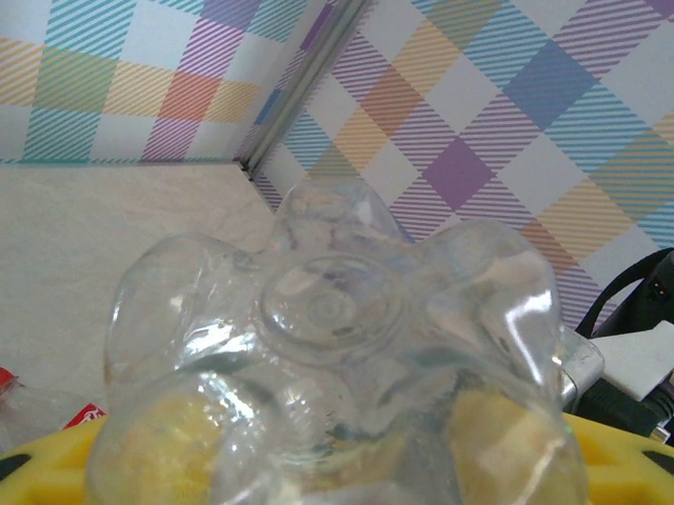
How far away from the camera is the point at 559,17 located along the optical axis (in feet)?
1.826

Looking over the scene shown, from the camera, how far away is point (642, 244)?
0.552 metres

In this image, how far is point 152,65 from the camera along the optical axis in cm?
58.3

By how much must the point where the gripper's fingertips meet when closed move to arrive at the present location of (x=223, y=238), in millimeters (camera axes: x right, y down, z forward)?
(-181, -61, 603)

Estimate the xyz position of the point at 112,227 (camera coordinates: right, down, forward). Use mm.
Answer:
(-307, -37, 576)

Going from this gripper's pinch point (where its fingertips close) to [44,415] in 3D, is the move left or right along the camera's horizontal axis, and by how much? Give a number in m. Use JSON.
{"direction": "left", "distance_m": 0.275}

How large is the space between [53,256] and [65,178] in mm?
141

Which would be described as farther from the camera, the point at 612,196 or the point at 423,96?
the point at 423,96

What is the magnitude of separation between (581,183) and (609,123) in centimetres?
8.3

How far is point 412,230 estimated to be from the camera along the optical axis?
739mm

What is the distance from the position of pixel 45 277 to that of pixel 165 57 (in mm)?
340

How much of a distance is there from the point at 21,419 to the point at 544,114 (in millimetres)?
722

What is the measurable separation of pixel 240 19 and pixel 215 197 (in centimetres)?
29.1

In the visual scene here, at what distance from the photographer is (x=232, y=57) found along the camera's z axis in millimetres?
659

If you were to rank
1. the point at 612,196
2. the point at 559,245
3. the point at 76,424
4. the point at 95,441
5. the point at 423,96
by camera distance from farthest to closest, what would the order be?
the point at 423,96
the point at 559,245
the point at 612,196
the point at 76,424
the point at 95,441

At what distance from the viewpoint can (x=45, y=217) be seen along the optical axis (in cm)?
52.5

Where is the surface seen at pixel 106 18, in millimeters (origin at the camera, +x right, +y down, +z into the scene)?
(-270, -284, 493)

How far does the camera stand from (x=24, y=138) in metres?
0.548

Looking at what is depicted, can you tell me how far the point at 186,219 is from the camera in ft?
2.199

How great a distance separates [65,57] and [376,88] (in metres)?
0.468

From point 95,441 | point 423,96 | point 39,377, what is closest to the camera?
point 95,441

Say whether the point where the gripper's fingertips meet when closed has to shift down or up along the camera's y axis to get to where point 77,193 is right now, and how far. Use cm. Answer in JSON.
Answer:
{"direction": "up", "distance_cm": 12.1}

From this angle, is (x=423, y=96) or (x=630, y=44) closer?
(x=630, y=44)

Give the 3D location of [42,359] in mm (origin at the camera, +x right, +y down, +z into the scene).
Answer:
(-299, 109, 424)

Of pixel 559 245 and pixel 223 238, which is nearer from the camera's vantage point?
pixel 559 245

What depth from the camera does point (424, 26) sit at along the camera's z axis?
0.661m

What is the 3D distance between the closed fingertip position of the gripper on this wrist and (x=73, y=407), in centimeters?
42.5
